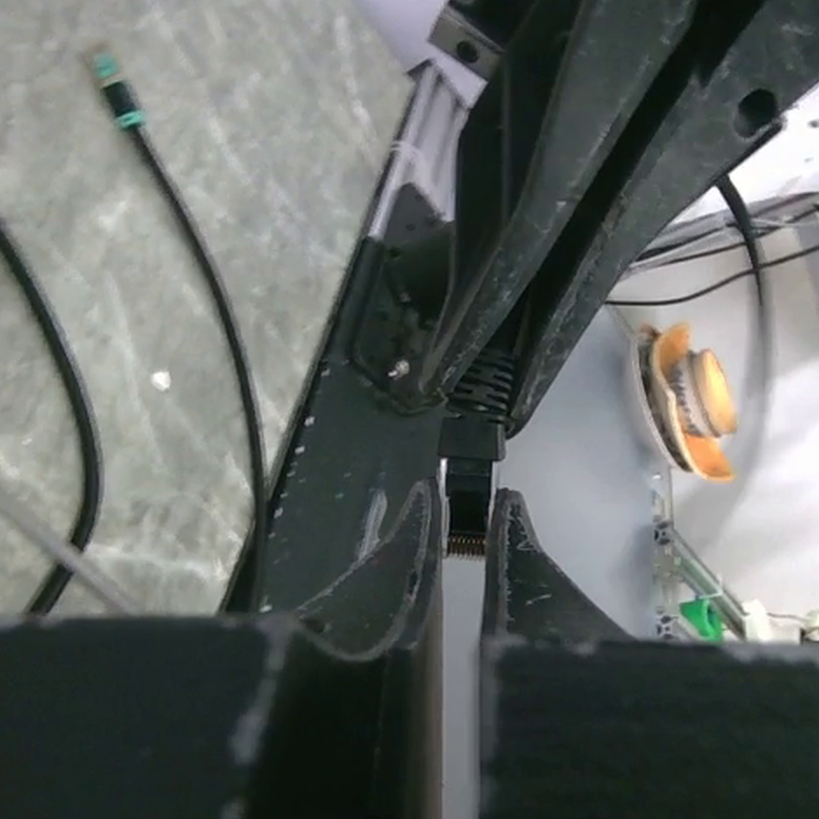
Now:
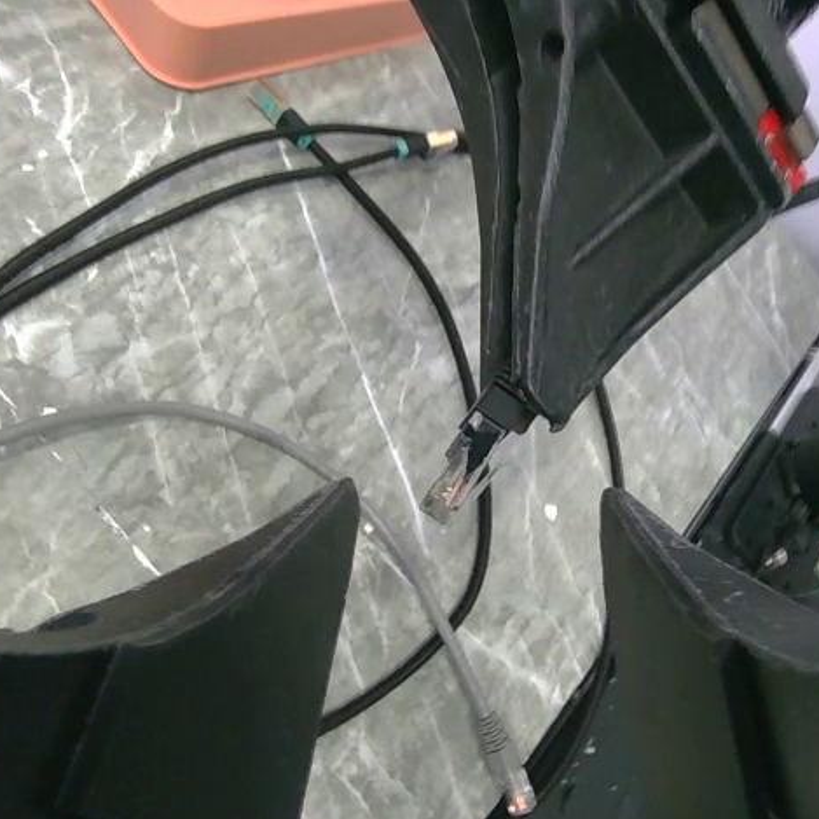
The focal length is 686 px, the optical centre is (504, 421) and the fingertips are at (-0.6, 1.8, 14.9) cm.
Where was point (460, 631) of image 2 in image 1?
[89, 549]
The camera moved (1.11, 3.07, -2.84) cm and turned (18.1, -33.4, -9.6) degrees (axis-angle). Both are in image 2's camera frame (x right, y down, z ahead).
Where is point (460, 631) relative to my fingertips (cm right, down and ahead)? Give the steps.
Same point in image 1: (89, 549)
Lens distortion: small
With the camera's turn undone = (89, 549) rotated by (-18.1, 33.4, 9.6) degrees = (485, 721)
Disparity in y = 721 - 631 = 90 px
Pixels from centre = 721 - 421 = 300 px
Depth = (focal length * move down - pixels from centre * move ahead) / disparity = (686 * 3.07 - 300 * (-2.84)) / 90 = (2106.02 - (-852)) / 90 = 2958.02 / 90 = 32.9 cm
Right of the camera = (x - centre x) * depth / focal length = (460 - 504) * 32.9 / 686 = -2.1 cm
Down from the camera = (y - centre y) * depth / focal length = (631 - 421) * 32.9 / 686 = 10.1 cm
Offset = (right, down, depth) - fingertips = (-2.1, 10.1, 32.9) - (-0.6, 1.8, 14.9) = (-1.5, 8.3, 18.0) cm
Between the fingers? no
